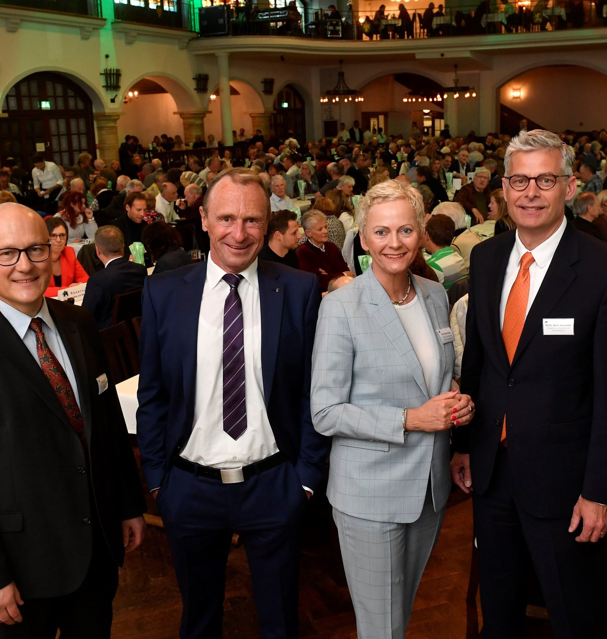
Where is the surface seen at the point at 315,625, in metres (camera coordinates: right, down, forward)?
(0.04, 1.13, 2.78)

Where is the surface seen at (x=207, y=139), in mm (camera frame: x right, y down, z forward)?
(-2794, -5241, 21380)

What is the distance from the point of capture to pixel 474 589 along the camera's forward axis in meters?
2.73

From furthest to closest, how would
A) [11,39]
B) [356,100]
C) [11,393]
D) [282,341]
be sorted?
1. [356,100]
2. [11,39]
3. [282,341]
4. [11,393]

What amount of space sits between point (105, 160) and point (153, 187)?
844cm

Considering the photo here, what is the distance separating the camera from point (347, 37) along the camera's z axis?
71.3 feet

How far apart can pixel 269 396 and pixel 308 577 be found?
1370 mm

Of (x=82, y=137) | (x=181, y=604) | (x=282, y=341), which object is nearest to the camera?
(x=282, y=341)

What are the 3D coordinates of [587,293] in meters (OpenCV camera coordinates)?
(0.71, -0.07, 1.90)

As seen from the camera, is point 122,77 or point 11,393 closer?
point 11,393

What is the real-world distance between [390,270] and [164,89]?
2189cm

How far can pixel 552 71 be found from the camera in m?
26.7

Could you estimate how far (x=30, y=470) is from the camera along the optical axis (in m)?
1.79

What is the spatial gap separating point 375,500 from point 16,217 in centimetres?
118

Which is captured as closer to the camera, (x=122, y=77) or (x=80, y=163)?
(x=80, y=163)

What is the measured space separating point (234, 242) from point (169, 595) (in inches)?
66.6

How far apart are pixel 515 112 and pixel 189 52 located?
13407mm

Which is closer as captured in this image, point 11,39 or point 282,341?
point 282,341

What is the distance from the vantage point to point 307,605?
9.55 ft

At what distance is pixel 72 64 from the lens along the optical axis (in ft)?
51.9

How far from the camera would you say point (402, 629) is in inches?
84.9

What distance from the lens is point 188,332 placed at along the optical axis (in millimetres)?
2051

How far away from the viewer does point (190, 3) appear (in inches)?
748
